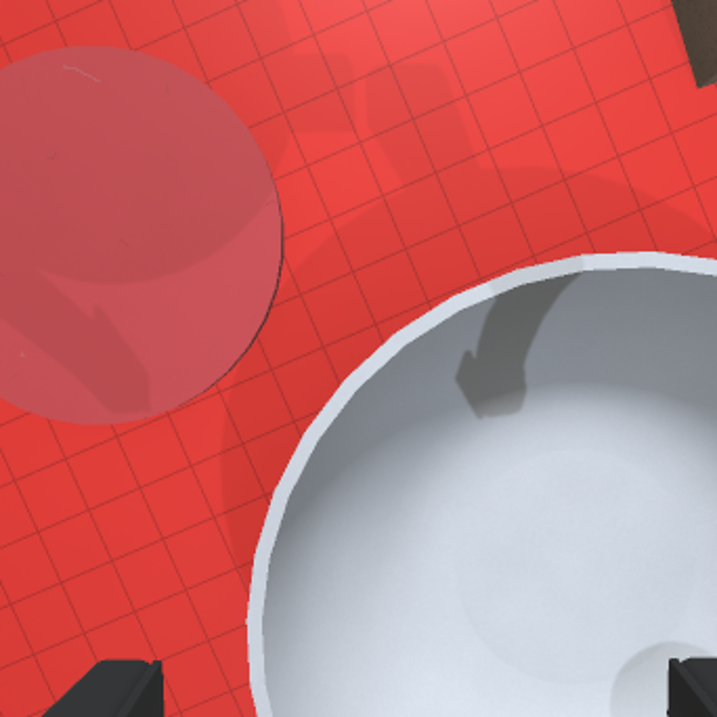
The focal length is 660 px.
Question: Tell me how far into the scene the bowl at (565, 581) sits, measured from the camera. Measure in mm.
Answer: 166mm

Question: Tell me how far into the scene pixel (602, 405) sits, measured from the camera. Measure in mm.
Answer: 162mm

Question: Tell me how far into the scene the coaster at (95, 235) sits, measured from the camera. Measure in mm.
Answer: 168mm

